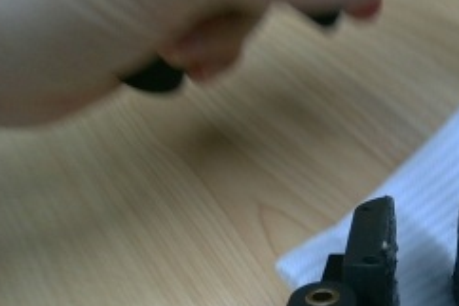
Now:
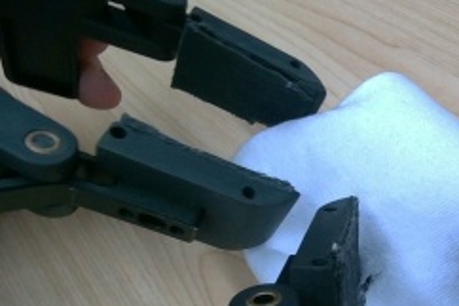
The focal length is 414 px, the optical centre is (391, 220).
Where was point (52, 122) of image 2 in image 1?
moved
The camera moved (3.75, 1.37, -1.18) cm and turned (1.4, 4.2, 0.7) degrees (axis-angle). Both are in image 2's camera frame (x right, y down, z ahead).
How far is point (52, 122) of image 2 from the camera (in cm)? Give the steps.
Same point in image 1: it moved, so can't triangulate
Estimated depth: about 7.4 cm
